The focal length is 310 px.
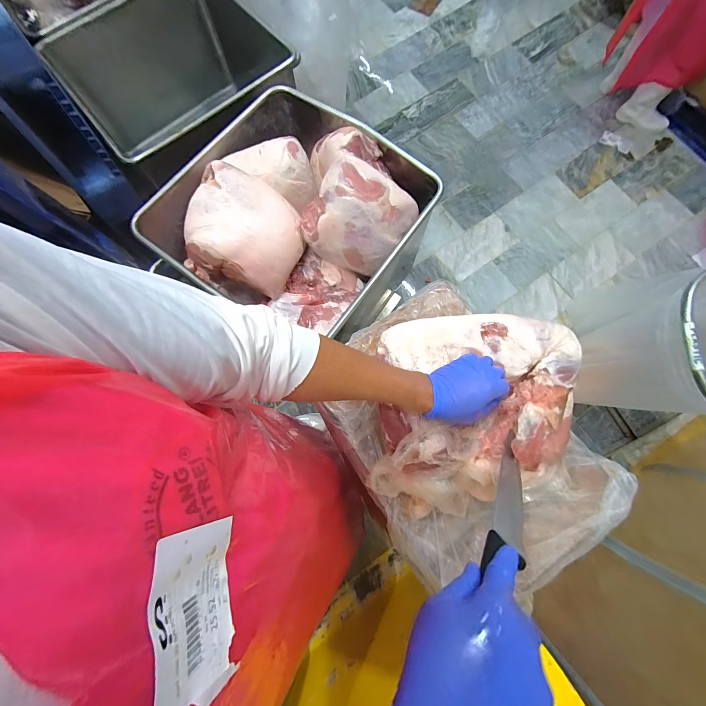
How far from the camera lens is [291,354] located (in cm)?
33.6

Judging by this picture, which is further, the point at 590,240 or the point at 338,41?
the point at 590,240

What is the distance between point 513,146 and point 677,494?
5.475ft

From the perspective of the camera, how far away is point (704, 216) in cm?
145.5

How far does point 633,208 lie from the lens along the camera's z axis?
1472 millimetres

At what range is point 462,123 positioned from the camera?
1.617m

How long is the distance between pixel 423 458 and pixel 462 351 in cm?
18.7

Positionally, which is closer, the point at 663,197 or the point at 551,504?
the point at 551,504

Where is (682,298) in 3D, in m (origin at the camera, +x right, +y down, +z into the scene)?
(0.720, -0.120, 0.685)

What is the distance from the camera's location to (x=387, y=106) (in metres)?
1.708

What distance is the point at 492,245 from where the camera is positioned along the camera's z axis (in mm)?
1528

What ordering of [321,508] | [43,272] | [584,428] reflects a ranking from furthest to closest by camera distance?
1. [584,428]
2. [321,508]
3. [43,272]

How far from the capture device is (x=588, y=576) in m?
1.064

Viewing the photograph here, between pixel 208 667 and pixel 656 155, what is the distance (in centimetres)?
231.6

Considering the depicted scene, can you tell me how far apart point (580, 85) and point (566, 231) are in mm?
761

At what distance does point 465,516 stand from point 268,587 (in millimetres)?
472

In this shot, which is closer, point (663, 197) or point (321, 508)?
point (321, 508)

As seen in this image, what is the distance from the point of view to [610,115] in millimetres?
1533

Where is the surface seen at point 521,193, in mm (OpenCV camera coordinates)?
(844, -797, 1565)

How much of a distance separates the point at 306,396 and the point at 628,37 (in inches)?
83.03

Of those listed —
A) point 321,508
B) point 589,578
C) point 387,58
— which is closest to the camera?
point 321,508

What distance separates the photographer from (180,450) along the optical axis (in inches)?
7.67

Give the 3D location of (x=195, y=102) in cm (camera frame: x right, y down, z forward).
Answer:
(-71.5, -113.2, 141.8)
